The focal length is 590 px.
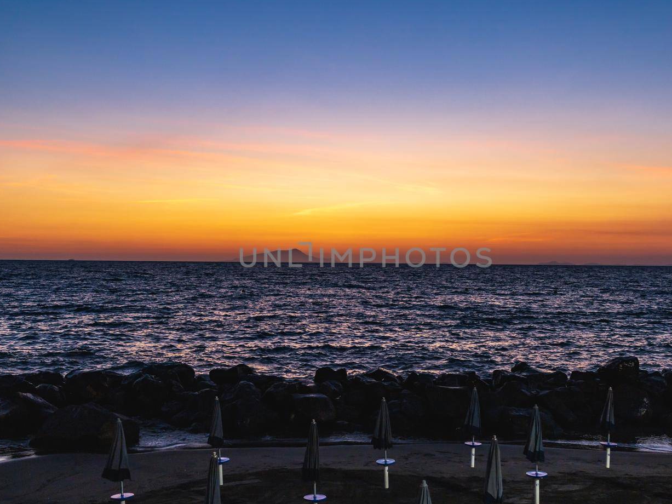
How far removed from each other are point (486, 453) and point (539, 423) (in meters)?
4.37

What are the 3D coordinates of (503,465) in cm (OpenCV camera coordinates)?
(420, 537, 1458)

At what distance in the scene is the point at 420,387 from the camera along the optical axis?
22.8 metres

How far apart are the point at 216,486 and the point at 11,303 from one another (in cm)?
7508

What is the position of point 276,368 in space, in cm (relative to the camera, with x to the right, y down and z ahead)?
(-347, 686, 3457)

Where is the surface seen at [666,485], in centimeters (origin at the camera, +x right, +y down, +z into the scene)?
(768, 543, 1331)

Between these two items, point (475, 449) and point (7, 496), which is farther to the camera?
point (475, 449)

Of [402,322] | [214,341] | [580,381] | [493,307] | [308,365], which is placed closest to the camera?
[580,381]

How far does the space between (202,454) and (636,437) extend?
45.1ft

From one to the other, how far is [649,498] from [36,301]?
7964 centimetres

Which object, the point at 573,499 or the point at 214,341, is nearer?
the point at 573,499

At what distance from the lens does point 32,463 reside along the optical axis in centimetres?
1562

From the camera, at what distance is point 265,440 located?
61.0 ft

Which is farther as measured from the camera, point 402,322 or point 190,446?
point 402,322

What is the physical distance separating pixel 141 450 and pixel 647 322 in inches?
2136

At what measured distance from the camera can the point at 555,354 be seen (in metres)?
39.0

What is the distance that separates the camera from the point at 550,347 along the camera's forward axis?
4211 centimetres

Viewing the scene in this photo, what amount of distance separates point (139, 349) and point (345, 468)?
30.4 m

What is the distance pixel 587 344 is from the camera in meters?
43.6

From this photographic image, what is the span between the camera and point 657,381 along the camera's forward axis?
2351 centimetres

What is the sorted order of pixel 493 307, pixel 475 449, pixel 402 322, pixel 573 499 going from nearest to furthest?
pixel 573 499 < pixel 475 449 < pixel 402 322 < pixel 493 307

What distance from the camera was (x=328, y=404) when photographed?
66.2 ft

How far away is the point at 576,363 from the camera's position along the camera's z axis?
35.9 metres
